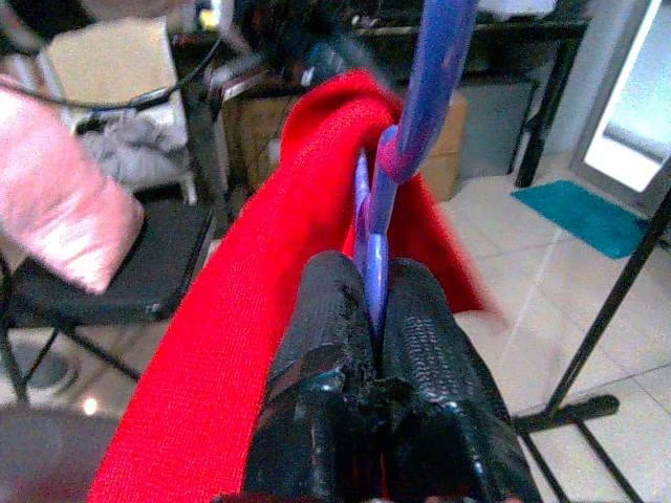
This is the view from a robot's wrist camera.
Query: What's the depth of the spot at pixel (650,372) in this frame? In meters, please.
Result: 1.035 meters.
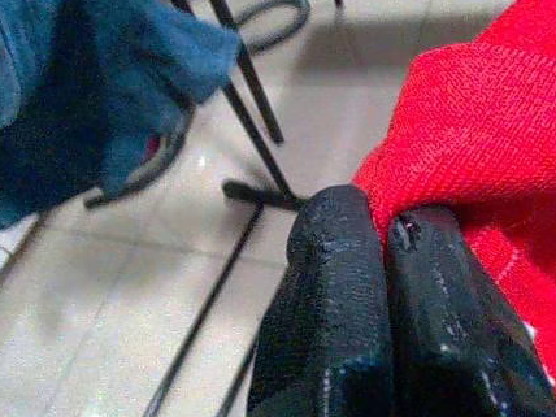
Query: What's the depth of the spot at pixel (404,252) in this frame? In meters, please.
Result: 0.071 meters.
